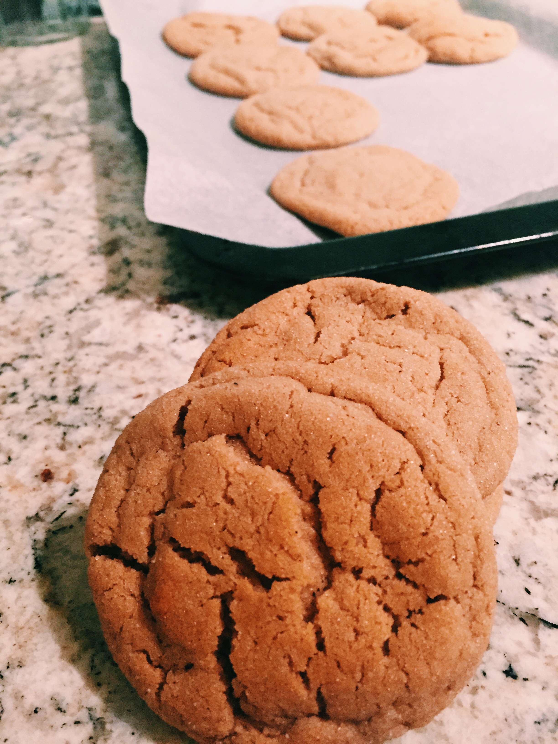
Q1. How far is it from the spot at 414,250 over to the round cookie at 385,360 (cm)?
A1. 7.2 cm

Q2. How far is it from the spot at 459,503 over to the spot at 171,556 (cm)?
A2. 5.7 cm

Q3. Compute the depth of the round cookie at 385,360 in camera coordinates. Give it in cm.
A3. 16.5 cm

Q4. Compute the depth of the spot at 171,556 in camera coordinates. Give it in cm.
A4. 14.3 cm

